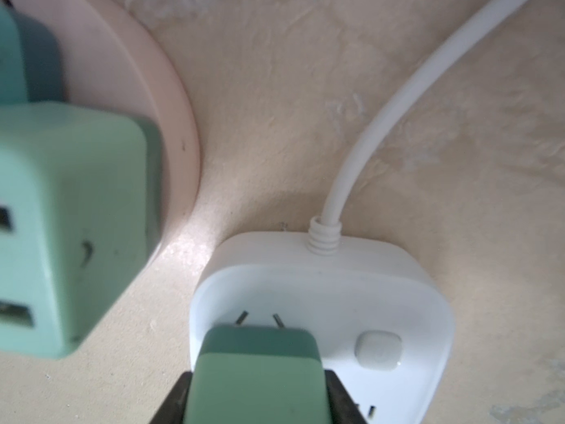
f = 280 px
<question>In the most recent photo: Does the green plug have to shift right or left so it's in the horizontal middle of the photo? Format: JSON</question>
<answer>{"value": "right"}</answer>
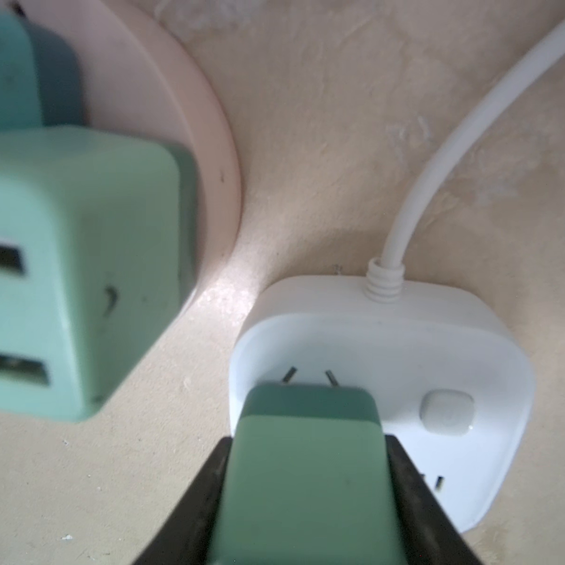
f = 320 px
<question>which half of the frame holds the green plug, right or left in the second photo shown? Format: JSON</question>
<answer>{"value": "left"}</answer>
